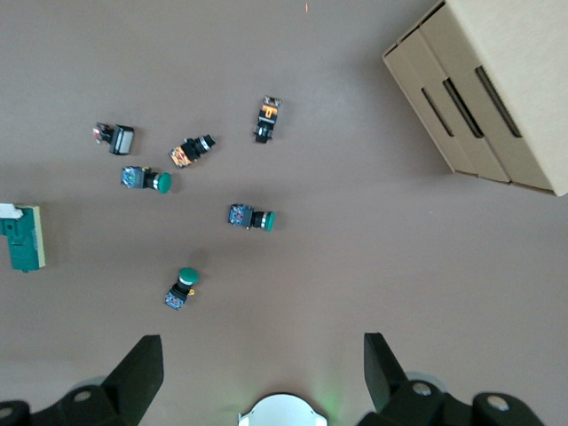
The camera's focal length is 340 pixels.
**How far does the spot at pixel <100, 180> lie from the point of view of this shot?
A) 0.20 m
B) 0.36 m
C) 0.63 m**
C

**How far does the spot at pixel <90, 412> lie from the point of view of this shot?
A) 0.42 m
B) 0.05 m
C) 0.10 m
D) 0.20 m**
C

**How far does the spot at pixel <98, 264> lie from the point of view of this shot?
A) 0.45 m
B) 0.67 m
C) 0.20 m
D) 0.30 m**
B

